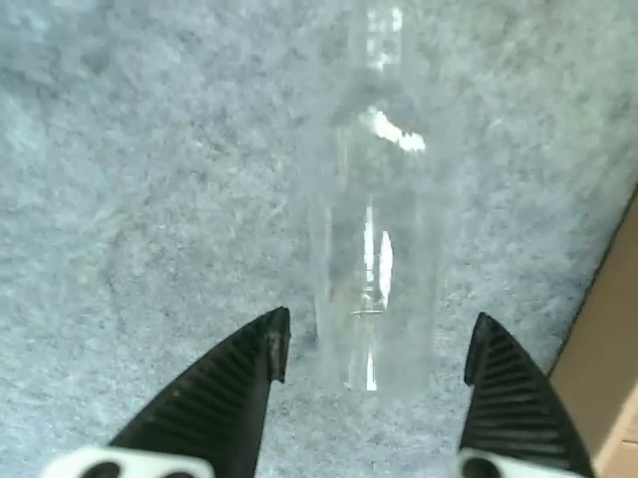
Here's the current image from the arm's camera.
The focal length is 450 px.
Tell me the distance between the camera and the spot at pixel (570, 353). I need it in mm. A rough figure will do.

180

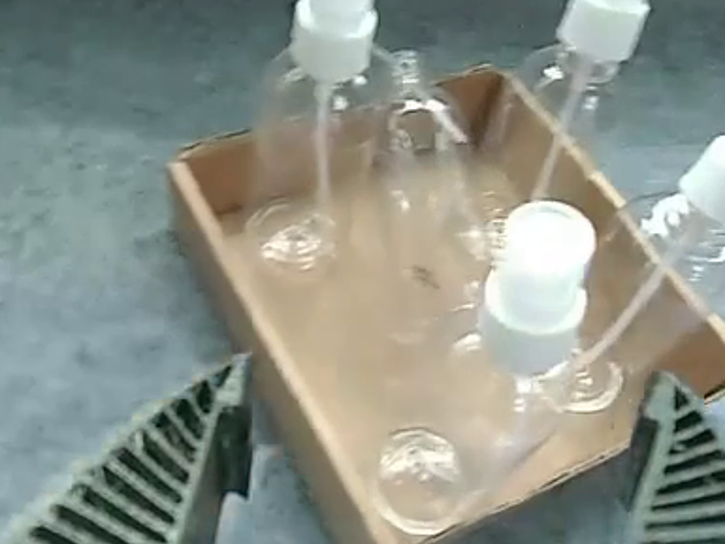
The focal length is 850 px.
Tell me the distance between the camera and the spot at pixel (179, 443). I need it in mm. A rough figure will do.

110

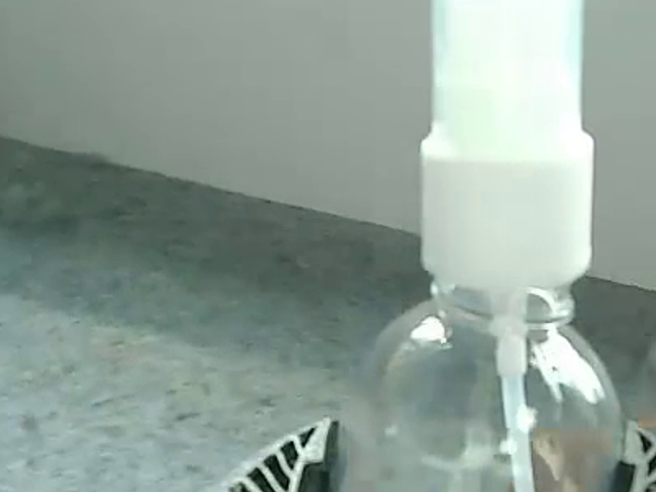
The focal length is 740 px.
Tell me the distance between the camera and the spot at pixel (310, 192). I need it in mm. A rough figure will do.

502

